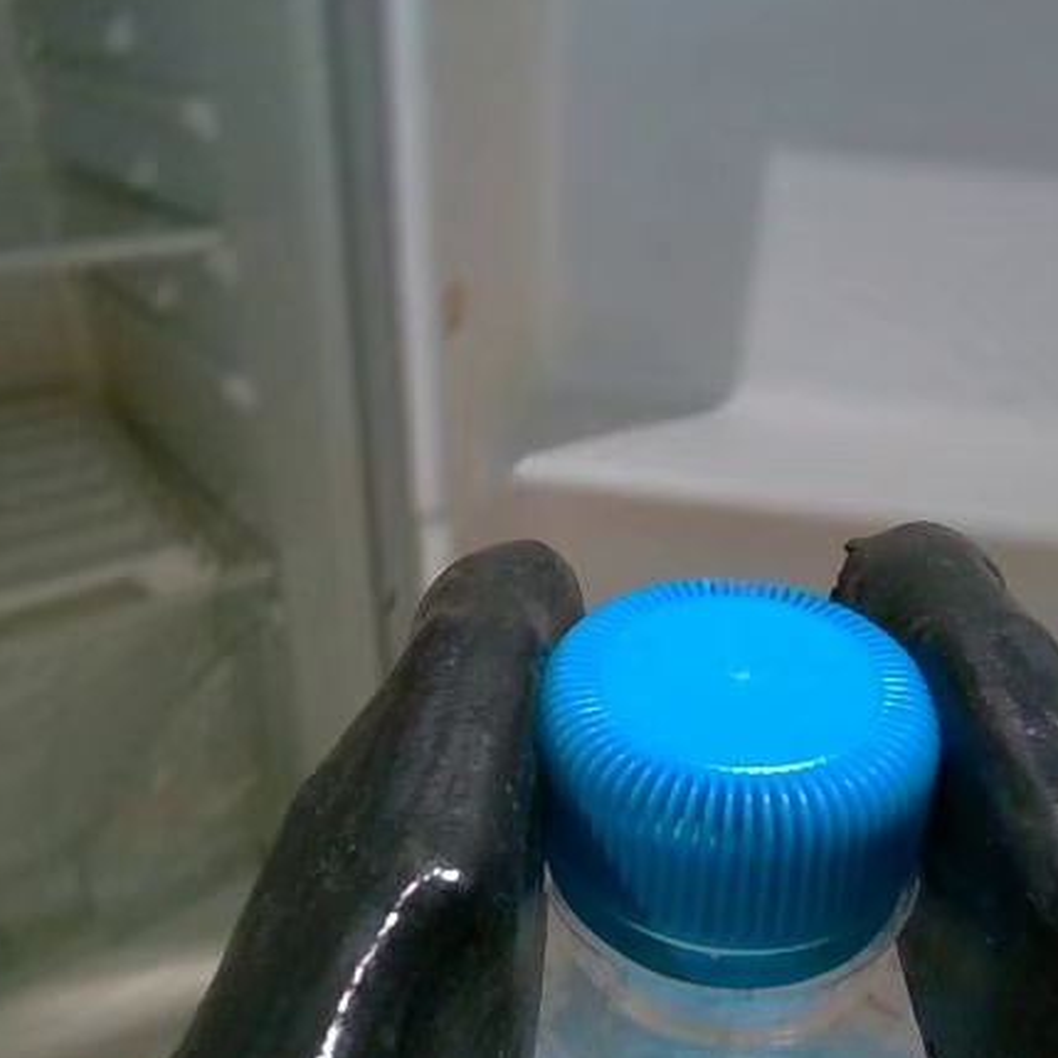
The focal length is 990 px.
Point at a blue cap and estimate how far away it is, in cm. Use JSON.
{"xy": [738, 736], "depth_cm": 6.8}
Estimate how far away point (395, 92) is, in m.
0.267
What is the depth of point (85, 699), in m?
0.512
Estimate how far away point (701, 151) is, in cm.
33.8
